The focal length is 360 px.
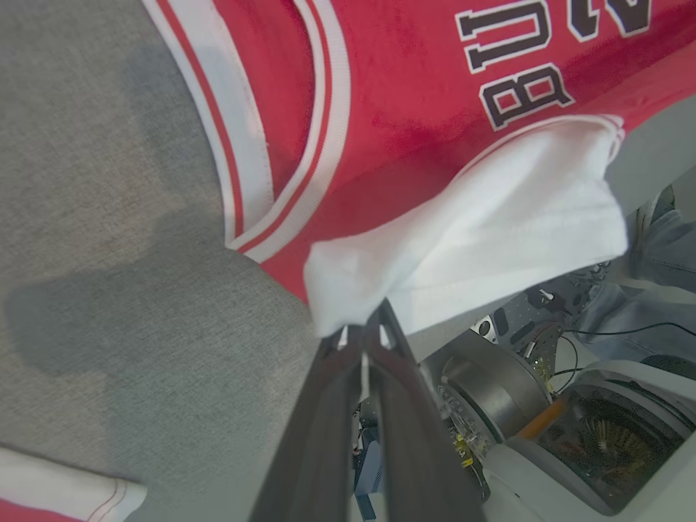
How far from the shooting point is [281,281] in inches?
7.22

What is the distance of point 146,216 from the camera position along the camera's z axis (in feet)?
0.498

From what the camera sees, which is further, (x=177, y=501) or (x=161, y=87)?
(x=177, y=501)

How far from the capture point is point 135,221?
5.94 inches

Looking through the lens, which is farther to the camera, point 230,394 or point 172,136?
point 230,394

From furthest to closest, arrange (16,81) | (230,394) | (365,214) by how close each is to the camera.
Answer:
(230,394)
(365,214)
(16,81)

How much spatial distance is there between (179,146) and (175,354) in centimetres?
9.9

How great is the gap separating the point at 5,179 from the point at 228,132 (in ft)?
0.264

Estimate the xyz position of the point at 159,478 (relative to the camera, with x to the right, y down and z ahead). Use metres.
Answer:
(-0.107, 0.124, 0.208)

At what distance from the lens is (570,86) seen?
8.03 inches

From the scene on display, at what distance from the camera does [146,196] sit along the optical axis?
0.149 meters

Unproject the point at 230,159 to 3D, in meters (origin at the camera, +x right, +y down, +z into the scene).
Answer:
(-0.050, -0.043, 0.155)

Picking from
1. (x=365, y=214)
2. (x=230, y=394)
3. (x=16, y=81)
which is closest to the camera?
(x=16, y=81)

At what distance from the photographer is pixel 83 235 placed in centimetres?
14.6

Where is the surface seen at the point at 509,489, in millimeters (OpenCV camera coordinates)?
(161, 228, 347)

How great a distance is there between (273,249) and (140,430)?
0.118m

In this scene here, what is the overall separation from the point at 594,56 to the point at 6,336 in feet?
1.103

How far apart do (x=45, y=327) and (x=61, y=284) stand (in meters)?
0.021

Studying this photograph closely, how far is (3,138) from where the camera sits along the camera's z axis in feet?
0.416

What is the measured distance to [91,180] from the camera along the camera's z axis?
5.53 inches

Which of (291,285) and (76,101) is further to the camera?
(291,285)

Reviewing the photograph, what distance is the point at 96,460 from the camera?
18.7 cm

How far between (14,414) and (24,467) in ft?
0.093
